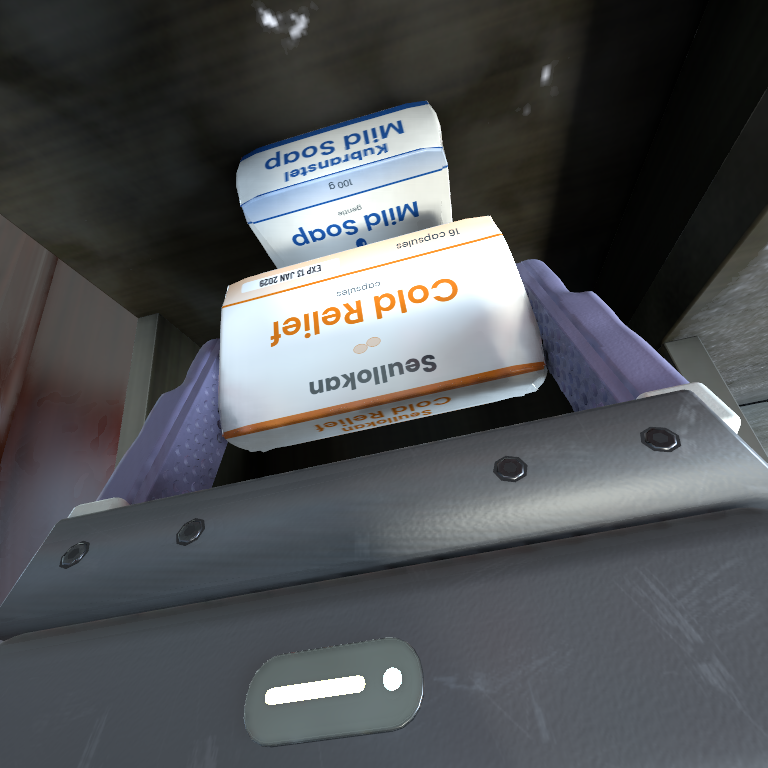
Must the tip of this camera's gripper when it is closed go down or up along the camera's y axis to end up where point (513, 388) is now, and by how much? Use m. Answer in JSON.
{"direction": "down", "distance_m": 0.023}

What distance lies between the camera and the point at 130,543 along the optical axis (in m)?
0.066

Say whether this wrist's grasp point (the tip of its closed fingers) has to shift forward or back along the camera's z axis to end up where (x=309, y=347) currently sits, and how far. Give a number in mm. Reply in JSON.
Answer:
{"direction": "back", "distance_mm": 19}

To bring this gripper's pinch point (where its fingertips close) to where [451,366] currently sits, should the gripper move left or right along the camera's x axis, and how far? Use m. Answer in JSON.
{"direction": "right", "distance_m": 0.024}

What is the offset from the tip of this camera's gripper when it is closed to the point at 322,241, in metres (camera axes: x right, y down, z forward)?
(-0.025, -0.047, 0.046)

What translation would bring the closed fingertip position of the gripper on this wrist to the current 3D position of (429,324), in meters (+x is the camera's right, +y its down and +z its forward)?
(0.019, 0.003, -0.025)

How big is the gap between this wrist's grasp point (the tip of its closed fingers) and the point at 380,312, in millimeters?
20

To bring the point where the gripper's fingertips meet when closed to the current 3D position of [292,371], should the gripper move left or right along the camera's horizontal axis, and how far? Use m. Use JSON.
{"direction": "left", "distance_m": 0.024}

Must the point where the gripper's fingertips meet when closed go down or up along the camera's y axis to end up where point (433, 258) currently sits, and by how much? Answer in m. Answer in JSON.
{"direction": "up", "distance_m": 0.020}

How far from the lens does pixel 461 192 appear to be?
224 mm

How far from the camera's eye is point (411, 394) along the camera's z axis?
11.8cm

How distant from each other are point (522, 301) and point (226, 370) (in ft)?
0.316

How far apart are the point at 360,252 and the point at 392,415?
59 millimetres

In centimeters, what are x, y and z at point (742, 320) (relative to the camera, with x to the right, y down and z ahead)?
(16.4, -2.9, 18.7)

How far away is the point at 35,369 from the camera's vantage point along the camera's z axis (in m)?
0.394

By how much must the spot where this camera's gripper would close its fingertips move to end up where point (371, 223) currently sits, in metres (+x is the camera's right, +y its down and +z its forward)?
(-0.001, -0.053, 0.040)

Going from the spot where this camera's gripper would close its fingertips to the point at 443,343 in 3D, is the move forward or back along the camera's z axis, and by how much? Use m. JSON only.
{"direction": "back", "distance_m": 0.029}

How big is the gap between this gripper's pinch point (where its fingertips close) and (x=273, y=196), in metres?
0.073

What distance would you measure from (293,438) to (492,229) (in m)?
0.096

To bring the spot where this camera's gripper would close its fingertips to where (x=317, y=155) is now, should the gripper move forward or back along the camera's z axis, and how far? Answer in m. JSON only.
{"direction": "forward", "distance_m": 0.023}
